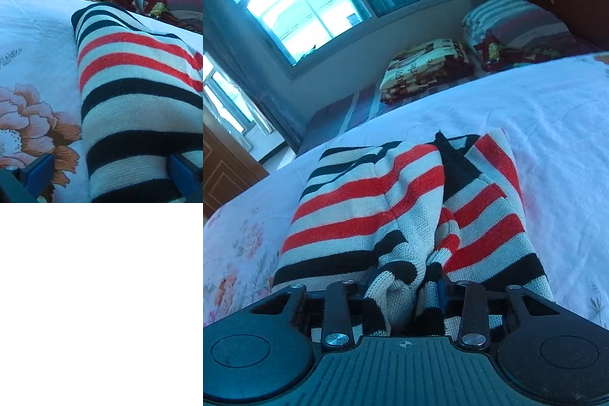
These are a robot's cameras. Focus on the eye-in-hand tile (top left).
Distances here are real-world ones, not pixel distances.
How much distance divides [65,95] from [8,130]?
7.2cm

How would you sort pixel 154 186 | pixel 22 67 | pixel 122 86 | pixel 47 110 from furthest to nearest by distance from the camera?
pixel 22 67
pixel 47 110
pixel 122 86
pixel 154 186

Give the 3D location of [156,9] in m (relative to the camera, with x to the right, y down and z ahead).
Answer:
(0.313, -0.530, 1.222)

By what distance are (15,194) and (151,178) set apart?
0.08 meters

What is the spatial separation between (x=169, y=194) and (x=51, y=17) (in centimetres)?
31.9

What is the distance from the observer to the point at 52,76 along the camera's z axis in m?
0.24

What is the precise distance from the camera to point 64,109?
0.21 m

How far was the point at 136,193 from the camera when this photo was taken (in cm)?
11.8

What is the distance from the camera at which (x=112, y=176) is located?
128 millimetres

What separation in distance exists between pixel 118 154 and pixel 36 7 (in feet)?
1.05

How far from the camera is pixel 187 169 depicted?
10.7 cm

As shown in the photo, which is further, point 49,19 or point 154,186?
point 49,19

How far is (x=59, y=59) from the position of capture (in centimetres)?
27.1

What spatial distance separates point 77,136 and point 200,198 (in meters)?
0.14

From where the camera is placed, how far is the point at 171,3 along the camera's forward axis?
122.0cm

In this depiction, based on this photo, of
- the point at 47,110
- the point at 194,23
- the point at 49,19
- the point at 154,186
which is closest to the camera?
the point at 154,186

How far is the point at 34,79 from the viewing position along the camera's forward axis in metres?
0.23

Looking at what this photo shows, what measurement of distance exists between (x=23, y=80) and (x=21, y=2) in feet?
0.70

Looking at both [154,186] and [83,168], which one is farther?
[83,168]

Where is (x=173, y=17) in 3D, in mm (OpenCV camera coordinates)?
(416, -492, 1230)

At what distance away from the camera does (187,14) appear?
1222mm

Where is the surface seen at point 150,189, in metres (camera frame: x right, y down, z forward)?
(0.027, 0.049, 0.119)
